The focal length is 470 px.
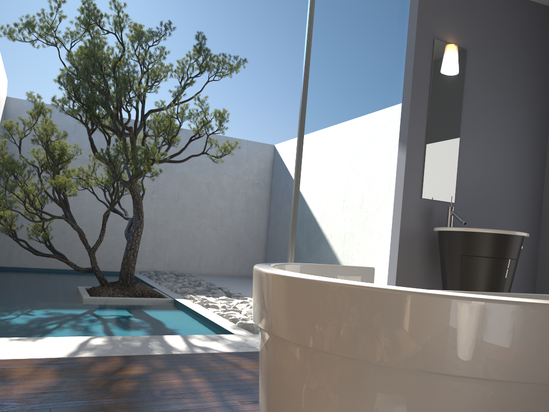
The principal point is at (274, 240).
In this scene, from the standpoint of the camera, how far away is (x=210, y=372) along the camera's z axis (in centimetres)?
270

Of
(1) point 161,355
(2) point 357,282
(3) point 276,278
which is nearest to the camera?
(2) point 357,282

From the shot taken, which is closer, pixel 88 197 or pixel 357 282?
pixel 357 282

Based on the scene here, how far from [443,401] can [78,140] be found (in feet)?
27.7

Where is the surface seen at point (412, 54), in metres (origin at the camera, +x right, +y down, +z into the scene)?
(1.08, -1.46, 3.71)

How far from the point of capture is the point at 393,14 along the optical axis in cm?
373

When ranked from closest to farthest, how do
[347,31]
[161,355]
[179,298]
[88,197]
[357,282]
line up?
[357,282] → [161,355] → [347,31] → [179,298] → [88,197]

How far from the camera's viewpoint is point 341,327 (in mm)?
861

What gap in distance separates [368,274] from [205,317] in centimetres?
315

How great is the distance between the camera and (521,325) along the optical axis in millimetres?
773

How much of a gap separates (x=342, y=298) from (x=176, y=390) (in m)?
1.73

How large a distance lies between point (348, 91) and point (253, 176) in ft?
20.1

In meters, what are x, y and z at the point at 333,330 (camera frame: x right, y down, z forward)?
(0.11, 0.17, 0.87)

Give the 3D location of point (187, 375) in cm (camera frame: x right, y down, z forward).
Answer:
(-48, 74, 260)

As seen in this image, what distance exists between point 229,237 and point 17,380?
7181 mm

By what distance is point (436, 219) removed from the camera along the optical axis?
3853 millimetres

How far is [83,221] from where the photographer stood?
8.24m

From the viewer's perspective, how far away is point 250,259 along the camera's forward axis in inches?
380

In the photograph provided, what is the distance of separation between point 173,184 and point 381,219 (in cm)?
591

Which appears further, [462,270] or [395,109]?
[395,109]

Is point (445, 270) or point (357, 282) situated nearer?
point (357, 282)

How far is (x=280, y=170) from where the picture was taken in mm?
9452

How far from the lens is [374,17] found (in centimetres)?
366
